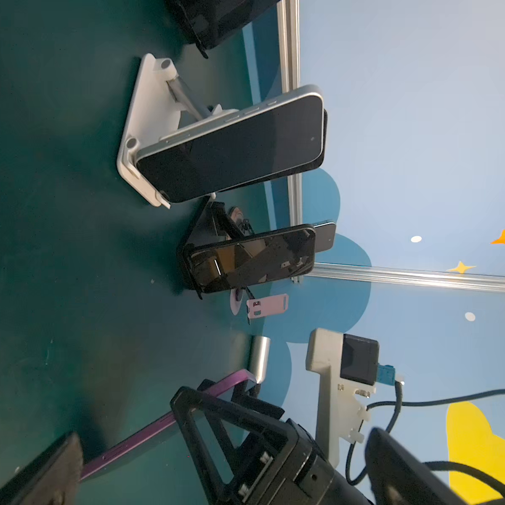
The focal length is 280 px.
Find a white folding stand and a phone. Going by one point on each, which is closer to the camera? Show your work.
White folding stand: pixel (160, 97), depth ≈ 25.3 cm
Phone: pixel (231, 151), depth ≈ 22.3 cm
Comparison: 22.3 < 25.3
Closer to the camera: phone
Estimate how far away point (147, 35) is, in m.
0.245
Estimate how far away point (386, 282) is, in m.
0.972
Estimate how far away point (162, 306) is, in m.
0.309
